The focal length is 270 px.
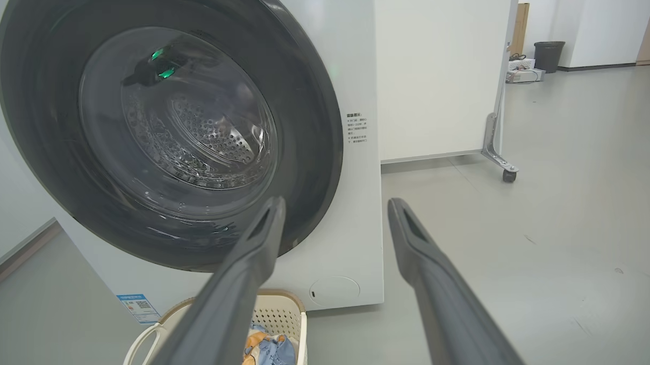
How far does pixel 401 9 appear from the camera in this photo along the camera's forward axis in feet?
2.444

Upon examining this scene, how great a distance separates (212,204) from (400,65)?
27.51 inches

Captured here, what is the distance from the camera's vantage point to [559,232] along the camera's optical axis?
0.671m

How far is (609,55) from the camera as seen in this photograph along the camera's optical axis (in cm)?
210.3

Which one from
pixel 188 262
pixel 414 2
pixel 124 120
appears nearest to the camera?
pixel 124 120

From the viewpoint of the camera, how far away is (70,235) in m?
0.417

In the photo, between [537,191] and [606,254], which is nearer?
[606,254]

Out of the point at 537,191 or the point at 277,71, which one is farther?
the point at 537,191

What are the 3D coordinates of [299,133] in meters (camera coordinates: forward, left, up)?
(0.331, 0.033, 0.061)

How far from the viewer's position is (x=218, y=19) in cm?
26.5

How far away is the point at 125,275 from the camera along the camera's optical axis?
0.465 metres

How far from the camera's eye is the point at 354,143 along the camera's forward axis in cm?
36.0

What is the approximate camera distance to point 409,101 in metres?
0.874

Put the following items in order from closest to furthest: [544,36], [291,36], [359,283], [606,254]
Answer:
[291,36] → [359,283] → [606,254] → [544,36]

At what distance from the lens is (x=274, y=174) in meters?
0.384

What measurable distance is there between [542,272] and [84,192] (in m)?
0.865

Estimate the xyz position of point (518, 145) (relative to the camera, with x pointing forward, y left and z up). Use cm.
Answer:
(111.9, -82.7, 15.8)

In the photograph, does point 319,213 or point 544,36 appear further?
point 544,36

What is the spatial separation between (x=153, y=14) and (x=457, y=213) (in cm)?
81.8

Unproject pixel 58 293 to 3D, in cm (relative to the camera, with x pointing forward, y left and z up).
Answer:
(67.4, 70.8, -29.8)

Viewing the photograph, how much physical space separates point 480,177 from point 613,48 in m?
2.463

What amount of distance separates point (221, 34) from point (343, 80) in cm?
14.3

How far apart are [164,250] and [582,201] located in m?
1.069
